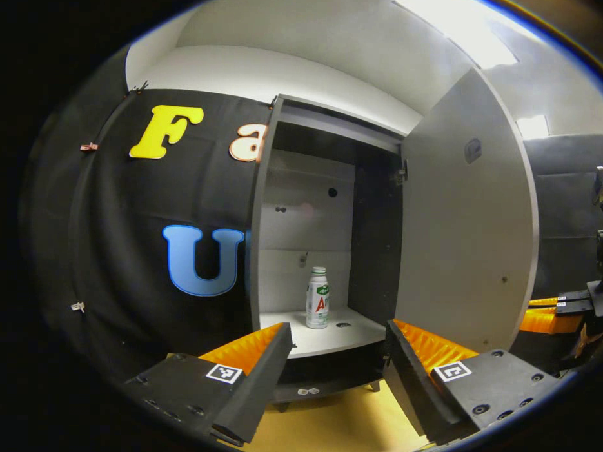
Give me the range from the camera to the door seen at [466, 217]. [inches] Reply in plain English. Around 11.0 inches.
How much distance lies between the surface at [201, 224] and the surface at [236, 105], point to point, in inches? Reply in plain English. That's roughly 25.4 inches.
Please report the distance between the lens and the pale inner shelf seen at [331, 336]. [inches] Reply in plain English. I'd estimate 19.1 inches.
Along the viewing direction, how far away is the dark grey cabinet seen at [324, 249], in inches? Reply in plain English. Maybe 28.2 inches.
